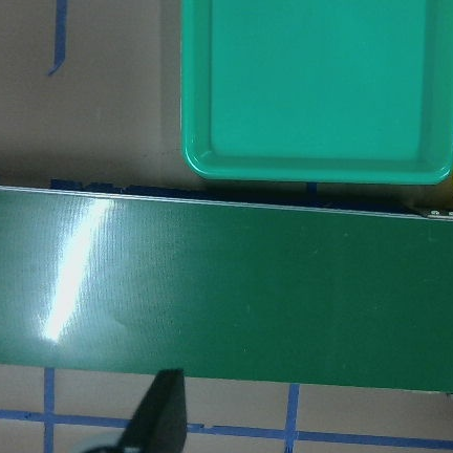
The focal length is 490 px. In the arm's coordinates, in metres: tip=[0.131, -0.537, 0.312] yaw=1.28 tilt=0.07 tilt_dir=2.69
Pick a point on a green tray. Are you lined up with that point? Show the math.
Green tray: pixel (323, 55)
Spot straight below the gripper: (306, 257)
Gap right in the picture ≈ 0.021 m
Gap up in the picture ≈ 0.180 m
Picture right, in the arm's axes = (cos(yaw), sin(yaw)) = (cos(1.28), sin(1.28)) = (0.287, 0.958)
Picture up, in the arm's axes = (-sin(yaw), cos(yaw)) = (-0.958, 0.287)
Move = gap right × picture right + gap up × picture up = 0.021 × (0.287, 0.958) + 0.180 × (-0.958, 0.287) = (-0.166, 0.072) m
New position = tip + move = (0.131, -0.537) + (-0.166, 0.072) = (-0.035, -0.465) m
Length of the move = √((-0.166)² + 0.072²) = 0.181 m
Lined up (within 0.02 m)? 0.181 ≥ 0.02, so no
